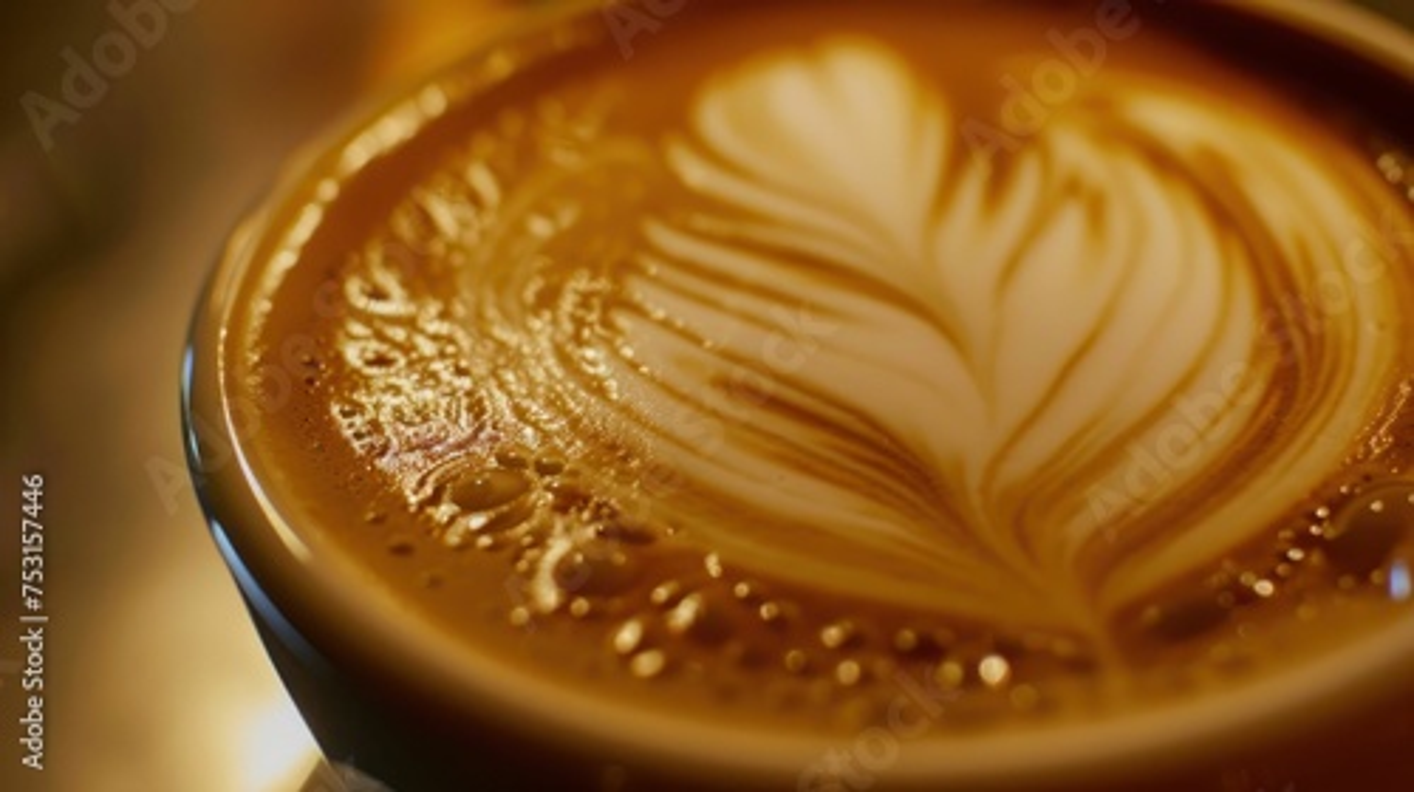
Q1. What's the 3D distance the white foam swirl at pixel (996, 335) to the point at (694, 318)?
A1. Roughly 0.9 inches.

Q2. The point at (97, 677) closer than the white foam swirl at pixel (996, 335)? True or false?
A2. False.

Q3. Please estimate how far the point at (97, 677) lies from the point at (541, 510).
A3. Roughly 3.0 inches.

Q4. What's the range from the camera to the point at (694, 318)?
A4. Roughly 7.3 inches.

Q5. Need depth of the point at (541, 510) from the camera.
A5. Roughly 6.6 inches.

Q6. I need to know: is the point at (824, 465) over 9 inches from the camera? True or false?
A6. False.

